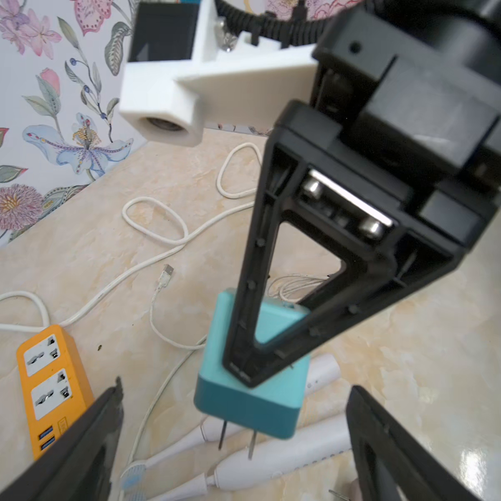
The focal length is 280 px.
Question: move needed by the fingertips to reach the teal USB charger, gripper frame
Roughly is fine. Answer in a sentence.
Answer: In gripper coordinates, the offset from the fingertips to the teal USB charger is 0.01 m to the right, 0.01 m down and 0.01 m forward.

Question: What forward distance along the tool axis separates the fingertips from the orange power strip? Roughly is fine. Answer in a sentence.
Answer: The forward offset of the orange power strip from the gripper's fingertips along the gripper's pointing direction is 0.12 m.

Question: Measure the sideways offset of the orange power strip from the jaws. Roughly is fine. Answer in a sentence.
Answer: The lateral move that lines the hand up with the orange power strip is 0.18 m to the left.

